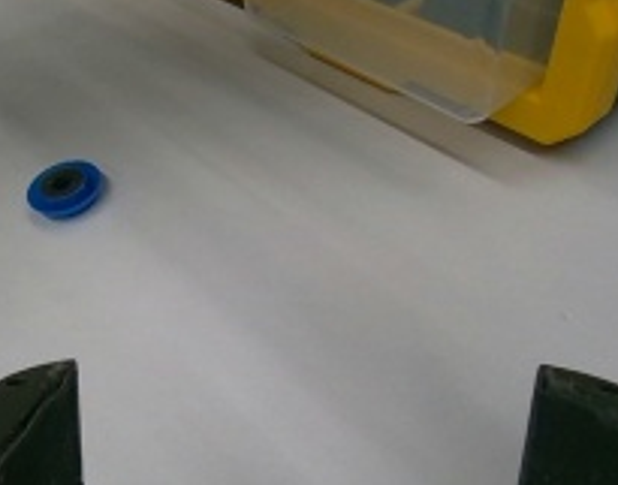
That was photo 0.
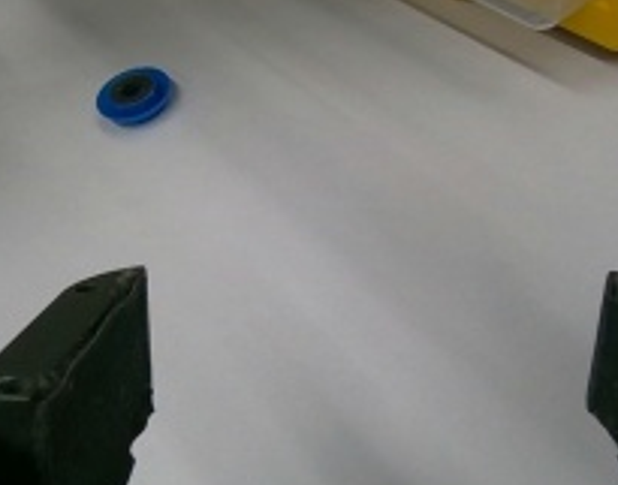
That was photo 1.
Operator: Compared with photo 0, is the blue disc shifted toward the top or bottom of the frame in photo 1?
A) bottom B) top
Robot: B
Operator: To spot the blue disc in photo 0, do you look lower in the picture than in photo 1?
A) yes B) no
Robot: A
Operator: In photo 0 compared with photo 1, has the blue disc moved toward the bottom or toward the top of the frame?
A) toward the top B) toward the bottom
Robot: B
